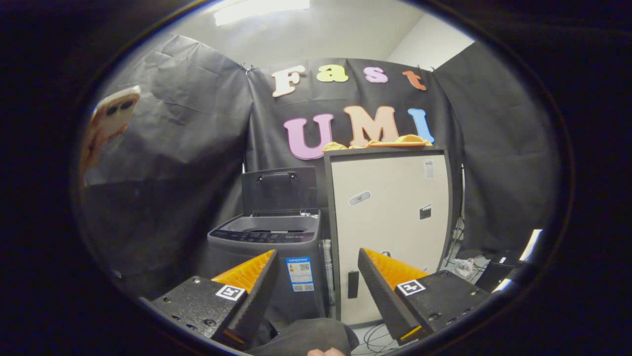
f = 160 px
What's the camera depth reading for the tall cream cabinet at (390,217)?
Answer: 370 millimetres
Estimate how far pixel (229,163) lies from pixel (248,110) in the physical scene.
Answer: 421 millimetres
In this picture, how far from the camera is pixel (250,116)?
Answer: 866 millimetres
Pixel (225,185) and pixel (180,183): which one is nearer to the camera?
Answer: pixel (180,183)
